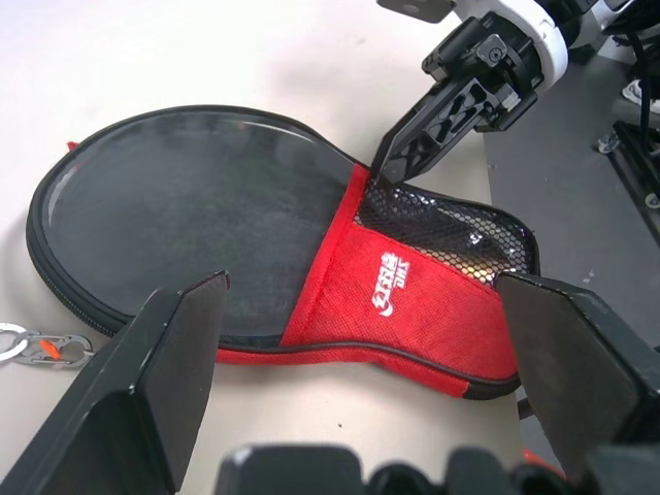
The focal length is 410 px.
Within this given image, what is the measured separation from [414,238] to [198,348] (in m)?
0.171

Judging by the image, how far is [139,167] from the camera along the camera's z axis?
231 millimetres

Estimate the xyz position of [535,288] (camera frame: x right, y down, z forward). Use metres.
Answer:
(0.045, 0.009, 0.088)

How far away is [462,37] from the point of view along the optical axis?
0.213m

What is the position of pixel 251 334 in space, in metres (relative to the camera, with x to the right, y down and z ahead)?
(-0.035, 0.041, 0.187)

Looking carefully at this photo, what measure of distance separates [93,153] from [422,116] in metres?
0.184

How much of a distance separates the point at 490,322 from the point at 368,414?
7.7cm

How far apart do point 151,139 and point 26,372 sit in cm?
14.2

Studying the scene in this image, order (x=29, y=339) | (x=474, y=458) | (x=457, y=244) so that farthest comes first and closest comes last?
(x=457, y=244) → (x=29, y=339) → (x=474, y=458)

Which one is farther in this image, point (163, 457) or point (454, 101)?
point (454, 101)

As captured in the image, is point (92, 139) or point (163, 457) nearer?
point (163, 457)

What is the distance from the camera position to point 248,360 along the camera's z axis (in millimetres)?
183

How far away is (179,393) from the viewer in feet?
0.234

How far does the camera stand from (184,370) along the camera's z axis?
0.240 feet

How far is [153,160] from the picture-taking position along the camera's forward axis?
0.780 feet

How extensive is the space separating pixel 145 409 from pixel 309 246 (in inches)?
6.40

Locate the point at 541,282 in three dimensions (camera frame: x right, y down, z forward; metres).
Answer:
(0.047, 0.008, 0.088)

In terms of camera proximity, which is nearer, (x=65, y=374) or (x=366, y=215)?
(x=65, y=374)

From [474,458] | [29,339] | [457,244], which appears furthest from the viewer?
[457,244]

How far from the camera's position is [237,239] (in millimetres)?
217

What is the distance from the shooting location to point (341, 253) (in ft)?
0.715

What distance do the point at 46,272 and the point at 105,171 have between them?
0.070 meters

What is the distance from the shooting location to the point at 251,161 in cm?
25.5
